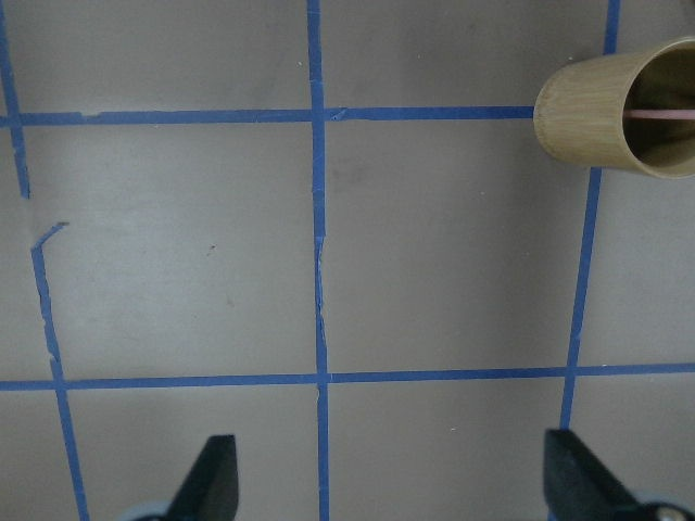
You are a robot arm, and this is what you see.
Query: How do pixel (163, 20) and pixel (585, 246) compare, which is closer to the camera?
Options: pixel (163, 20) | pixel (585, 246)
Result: pixel (163, 20)
